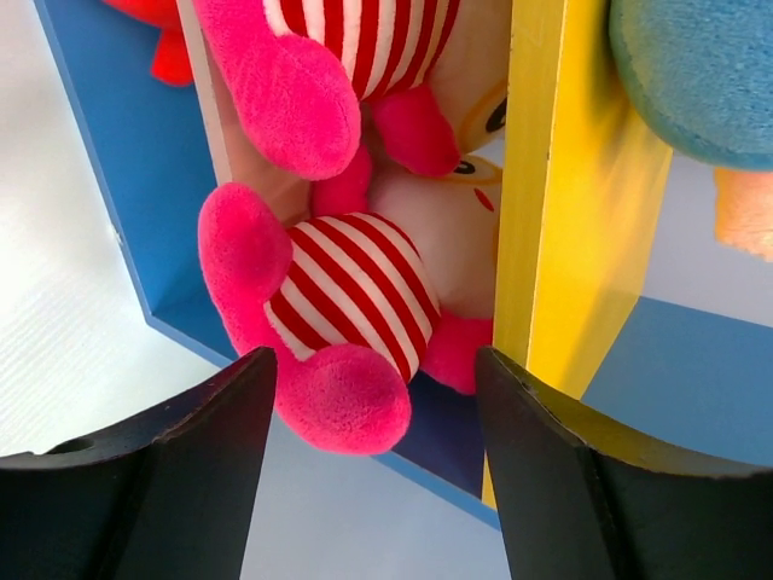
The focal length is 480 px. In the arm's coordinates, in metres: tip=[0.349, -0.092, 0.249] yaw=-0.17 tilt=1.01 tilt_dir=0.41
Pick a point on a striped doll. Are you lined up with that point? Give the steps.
Striped doll: at (366, 299)
Spot straight below the gripper: (275, 319)
Error right in the image ~ 0.028 m
Error up in the image ~ 0.005 m
Image right, in the arm's axes = (cos(yaw), sin(yaw)) = (cos(-0.17), sin(-0.17)) = (0.986, -0.169)
Image up, in the arm's axes = (-sin(yaw), cos(yaw)) = (0.169, 0.986)
Move = error right * image right + error up * image up = 0.028 * (0.986, -0.169) + 0.005 * (0.169, 0.986) = (0.028, 0.000) m
New position = tip + move = (0.349, -0.092) + (0.028, 0.000) = (0.377, -0.092) m
Length of the move = sqrt(0.028**2 + 0.000**2) = 0.028 m
Lined up (within 0.02 m)? 0.028 >= 0.02, so no
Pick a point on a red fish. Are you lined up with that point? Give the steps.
Red fish: at (170, 69)
Spot straight below the gripper: (275, 319)
Error right in the image ~ 0.071 m, ignoring height (the point only appears left of the landing spot because of the viewpoint)
Error up in the image ~ 0.090 m
Image right, in the arm's axes = (cos(yaw), sin(yaw)) = (cos(-0.17), sin(-0.17)) = (0.986, -0.169)
Image up, in the arm's axes = (-sin(yaw), cos(yaw)) = (0.169, 0.986)
Move = error right * image right + error up * image up = 0.071 * (0.986, -0.169) + 0.090 * (0.169, 0.986) = (0.085, 0.077) m
New position = tip + move = (0.349, -0.092) + (0.085, 0.077) = (0.434, -0.015) m
Length of the move = sqrt(0.085**2 + 0.077**2) = 0.115 m
Lined up (within 0.02 m)? 0.115 >= 0.02, so no
